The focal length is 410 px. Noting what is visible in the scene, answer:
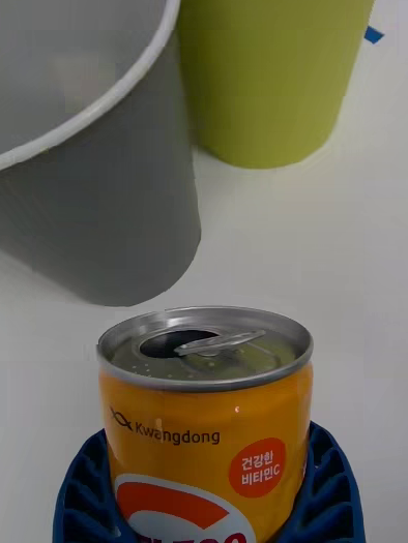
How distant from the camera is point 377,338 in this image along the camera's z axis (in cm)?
33.9

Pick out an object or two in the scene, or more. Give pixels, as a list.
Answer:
- can (207, 434)

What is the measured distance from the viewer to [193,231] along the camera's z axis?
0.369 metres

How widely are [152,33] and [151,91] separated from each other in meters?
0.103

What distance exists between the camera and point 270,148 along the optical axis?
402mm

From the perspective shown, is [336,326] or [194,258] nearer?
[336,326]

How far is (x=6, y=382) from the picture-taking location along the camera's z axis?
14.80 inches

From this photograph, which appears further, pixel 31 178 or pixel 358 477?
pixel 358 477

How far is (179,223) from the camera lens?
32.7 centimetres

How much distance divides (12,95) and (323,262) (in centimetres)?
30.2

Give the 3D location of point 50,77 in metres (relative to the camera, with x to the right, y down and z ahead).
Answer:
(-0.127, -0.161, 0.349)

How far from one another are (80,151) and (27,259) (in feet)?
0.395

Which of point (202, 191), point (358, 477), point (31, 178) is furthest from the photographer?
point (202, 191)

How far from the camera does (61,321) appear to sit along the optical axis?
394 millimetres

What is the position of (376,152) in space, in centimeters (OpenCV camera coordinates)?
(18.0, -12.4, 42.6)

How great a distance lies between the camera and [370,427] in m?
0.308

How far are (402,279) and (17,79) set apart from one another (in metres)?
0.365

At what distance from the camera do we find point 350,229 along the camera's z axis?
1.282 feet
